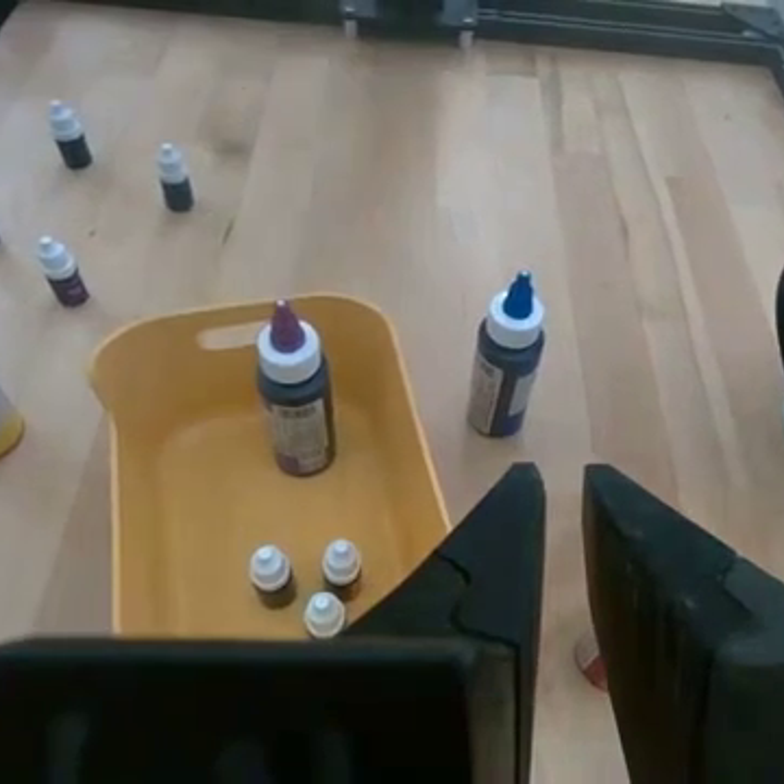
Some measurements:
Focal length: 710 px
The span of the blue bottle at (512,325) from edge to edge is 3.2 cm.
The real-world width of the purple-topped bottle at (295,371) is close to 3.2 cm.
